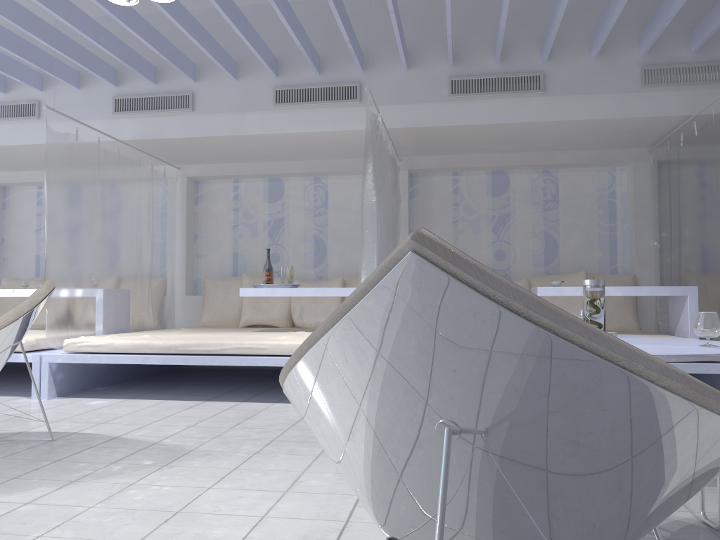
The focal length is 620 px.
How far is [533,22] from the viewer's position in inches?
187

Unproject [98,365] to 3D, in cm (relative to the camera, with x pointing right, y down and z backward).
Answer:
(-198, 72, -470)

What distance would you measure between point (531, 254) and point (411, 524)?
16.4 ft

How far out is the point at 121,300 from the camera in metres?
5.15

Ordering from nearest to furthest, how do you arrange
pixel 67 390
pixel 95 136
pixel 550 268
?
pixel 67 390
pixel 95 136
pixel 550 268

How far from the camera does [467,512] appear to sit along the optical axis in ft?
3.32

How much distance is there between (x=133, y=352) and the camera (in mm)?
4080

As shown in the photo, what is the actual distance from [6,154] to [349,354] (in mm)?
5892

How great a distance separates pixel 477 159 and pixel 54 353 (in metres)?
3.84

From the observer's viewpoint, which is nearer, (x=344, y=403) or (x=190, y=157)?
(x=344, y=403)

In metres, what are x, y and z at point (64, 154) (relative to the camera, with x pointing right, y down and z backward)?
(-2.08, -0.81, -4.39)

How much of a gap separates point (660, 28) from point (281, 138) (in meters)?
2.90

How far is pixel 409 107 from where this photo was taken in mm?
4866

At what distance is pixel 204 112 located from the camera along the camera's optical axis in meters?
5.13

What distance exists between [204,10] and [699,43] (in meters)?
3.80

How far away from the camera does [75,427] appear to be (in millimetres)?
3221

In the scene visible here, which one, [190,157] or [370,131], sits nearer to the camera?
[370,131]

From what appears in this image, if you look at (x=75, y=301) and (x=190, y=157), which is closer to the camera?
(x=75, y=301)

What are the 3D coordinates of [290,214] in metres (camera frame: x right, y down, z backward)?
(-0.70, -0.56, -6.22)

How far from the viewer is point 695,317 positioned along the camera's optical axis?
426cm

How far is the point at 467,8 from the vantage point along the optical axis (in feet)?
15.8

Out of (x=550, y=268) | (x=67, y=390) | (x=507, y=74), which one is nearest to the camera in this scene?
(x=67, y=390)

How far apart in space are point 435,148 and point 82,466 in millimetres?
4003
